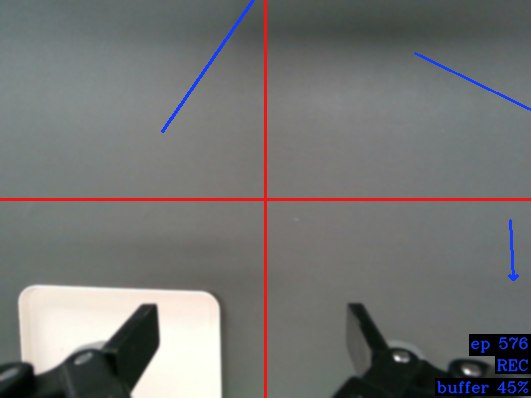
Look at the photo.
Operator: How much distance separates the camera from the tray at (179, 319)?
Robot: 23.3in
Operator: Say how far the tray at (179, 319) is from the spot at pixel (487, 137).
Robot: 24.8in
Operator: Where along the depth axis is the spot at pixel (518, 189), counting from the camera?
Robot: 21.3in
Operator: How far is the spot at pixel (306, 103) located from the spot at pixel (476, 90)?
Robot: 11.1in
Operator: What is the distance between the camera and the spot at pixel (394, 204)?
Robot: 21.7in
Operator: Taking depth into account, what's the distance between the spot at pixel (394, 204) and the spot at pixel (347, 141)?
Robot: 5.4in
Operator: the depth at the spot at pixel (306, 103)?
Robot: 21.1in
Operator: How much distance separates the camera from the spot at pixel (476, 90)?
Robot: 20.6in
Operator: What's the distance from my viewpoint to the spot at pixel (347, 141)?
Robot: 21.3in
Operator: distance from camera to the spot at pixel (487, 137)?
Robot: 20.9in
